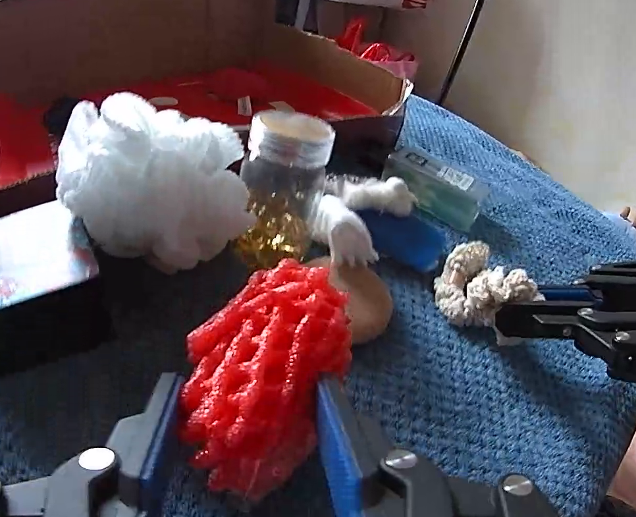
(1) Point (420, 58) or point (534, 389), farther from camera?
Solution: point (420, 58)
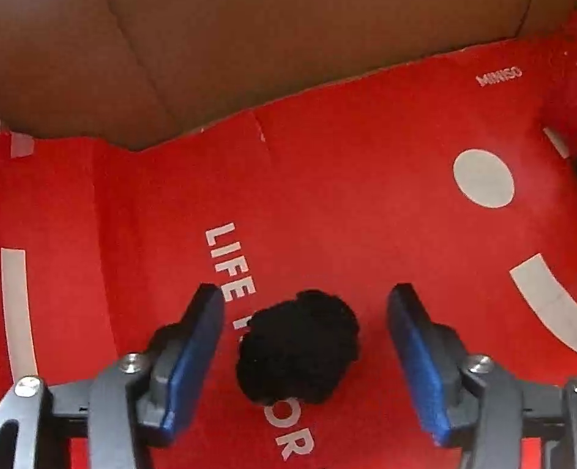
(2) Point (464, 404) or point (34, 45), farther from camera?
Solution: point (34, 45)
